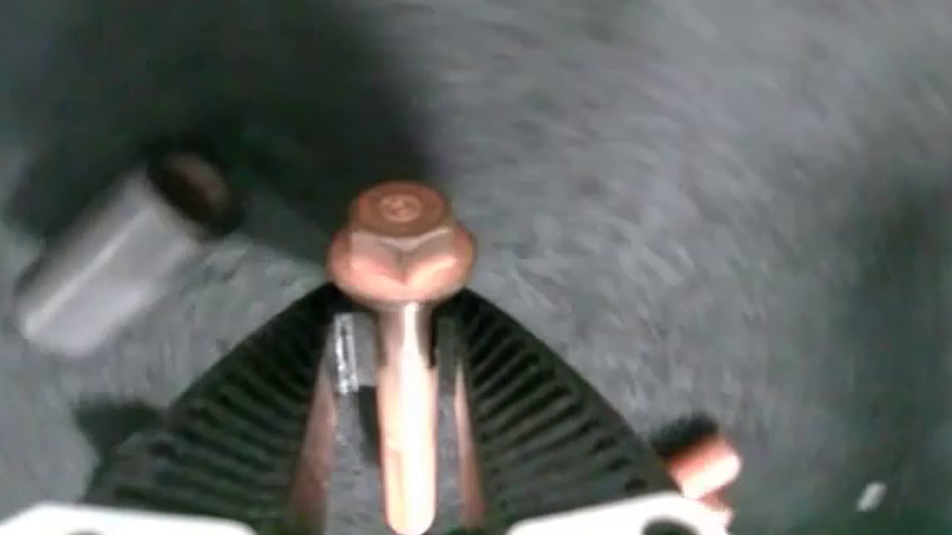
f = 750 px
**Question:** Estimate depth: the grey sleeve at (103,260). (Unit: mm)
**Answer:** 116 mm

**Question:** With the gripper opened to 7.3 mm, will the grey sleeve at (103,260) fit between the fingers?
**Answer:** nope

